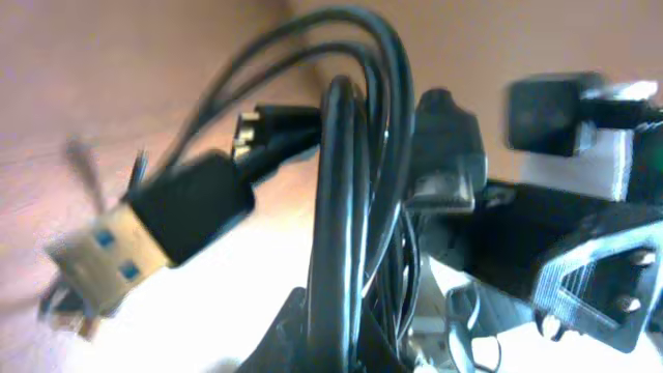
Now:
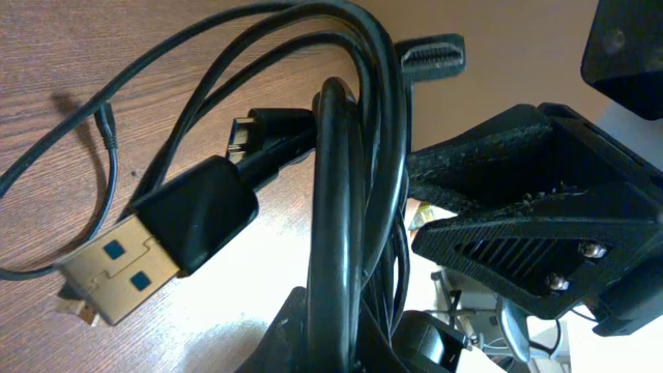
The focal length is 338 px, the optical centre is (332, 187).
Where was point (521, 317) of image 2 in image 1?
[467, 340]
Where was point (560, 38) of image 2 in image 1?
[491, 98]
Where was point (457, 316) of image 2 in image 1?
[410, 343]
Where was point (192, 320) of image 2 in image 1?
[171, 353]
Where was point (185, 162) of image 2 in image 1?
hidden
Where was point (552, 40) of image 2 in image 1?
[484, 99]
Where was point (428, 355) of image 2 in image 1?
out of view
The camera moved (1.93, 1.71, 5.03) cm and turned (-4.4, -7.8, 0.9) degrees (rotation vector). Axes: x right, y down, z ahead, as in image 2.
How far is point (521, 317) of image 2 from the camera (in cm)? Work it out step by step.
Same point in image 1: (467, 340)
Lens distortion: small
Corrected for the turn = (467, 340) rotated by (4.4, 7.8, -0.9) degrees = (521, 316)
Parallax in y = 316 - 317 = -1 px, too small to triangulate
Depth by eye ≈ 243.7 cm
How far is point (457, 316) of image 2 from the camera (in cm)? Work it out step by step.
Same point in image 1: (410, 343)
Lens distortion: small
Corrected for the turn = (410, 343) rotated by (4.4, 7.8, -0.9) degrees = (459, 317)
Parallax in x = 459 - 457 = 2 px, too small to triangulate
Depth by eye ≈ 283.7 cm
